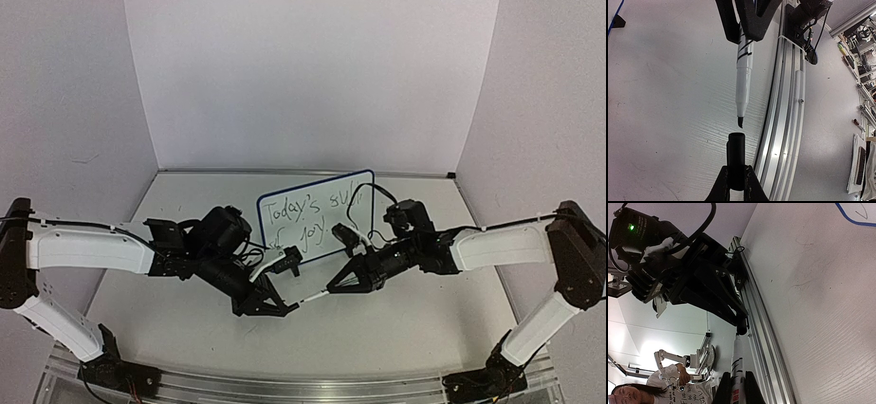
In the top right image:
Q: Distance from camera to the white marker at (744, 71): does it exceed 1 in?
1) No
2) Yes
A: 2
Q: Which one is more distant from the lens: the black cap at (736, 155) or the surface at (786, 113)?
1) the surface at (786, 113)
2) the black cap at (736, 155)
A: 1
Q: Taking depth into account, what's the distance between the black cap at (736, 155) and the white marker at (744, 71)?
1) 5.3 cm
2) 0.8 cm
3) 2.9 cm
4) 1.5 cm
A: 1
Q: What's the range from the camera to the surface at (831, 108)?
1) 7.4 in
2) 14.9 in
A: 2
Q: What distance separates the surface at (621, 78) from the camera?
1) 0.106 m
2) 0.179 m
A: 2
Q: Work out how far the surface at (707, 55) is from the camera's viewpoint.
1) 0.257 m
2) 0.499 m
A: 1
